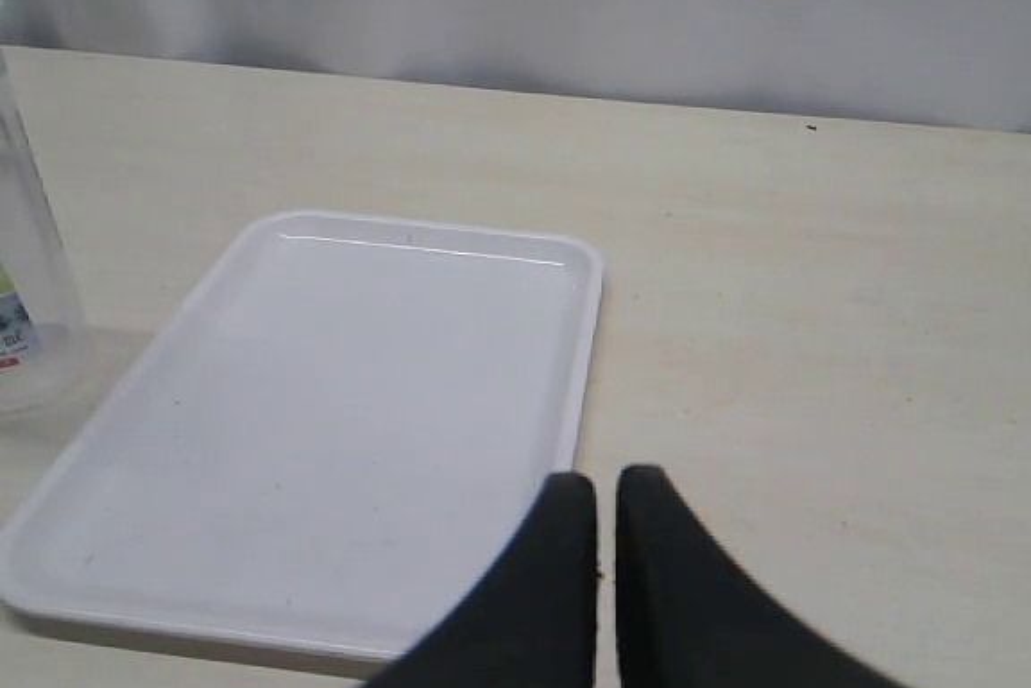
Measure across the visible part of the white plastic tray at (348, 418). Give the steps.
Real size ≈ 20.7 cm
Opposite edges: (106, 402), (571, 462)
Size in the image = sqrt((571 - 106)^2 + (462 - 402)^2) = 469 px
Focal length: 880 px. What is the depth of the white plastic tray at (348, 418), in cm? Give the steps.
Distance from the camera = focal length * real size / size in the image = 880 * 20.7 / 469 = 38.8 cm
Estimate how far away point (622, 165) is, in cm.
61.1
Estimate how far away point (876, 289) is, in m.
0.50
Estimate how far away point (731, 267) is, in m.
0.52
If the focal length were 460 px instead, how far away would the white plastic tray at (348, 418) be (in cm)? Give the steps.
Distance from the camera = focal length * real size / size in the image = 460 * 20.7 / 469 = 20.3 cm
